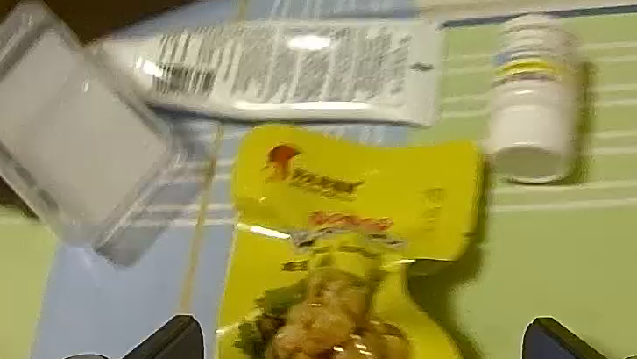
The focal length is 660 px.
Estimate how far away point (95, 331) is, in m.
0.224
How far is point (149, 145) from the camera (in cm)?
24.6
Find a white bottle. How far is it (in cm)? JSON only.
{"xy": [536, 109], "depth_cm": 18.4}
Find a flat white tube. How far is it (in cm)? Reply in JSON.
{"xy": [295, 74], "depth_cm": 24.0}
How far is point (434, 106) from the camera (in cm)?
22.3
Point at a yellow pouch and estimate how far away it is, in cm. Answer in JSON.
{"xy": [352, 311], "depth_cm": 17.8}
